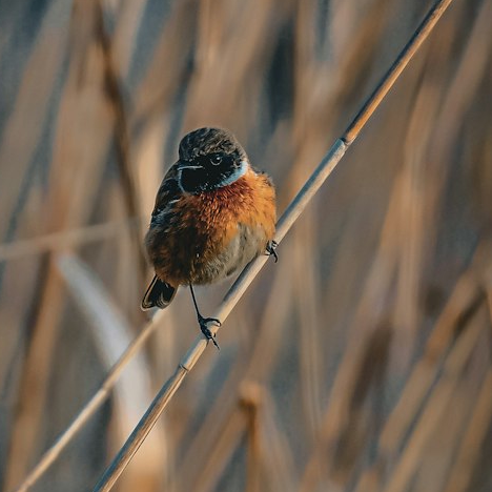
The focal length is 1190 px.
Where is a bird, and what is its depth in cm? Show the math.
Location: (208, 219)
Opposite edges: (199, 329), (233, 136)
Apparent span = √((233 − 199)² + (329 − 136)²) = 196 px
Real span ≈ 10.5 cm
Depth = focal length × real span / apparent span = 1190 × 10.5 / 196 = 63.8 cm
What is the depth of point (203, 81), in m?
0.75
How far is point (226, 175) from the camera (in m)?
0.64
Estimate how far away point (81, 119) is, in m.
0.75
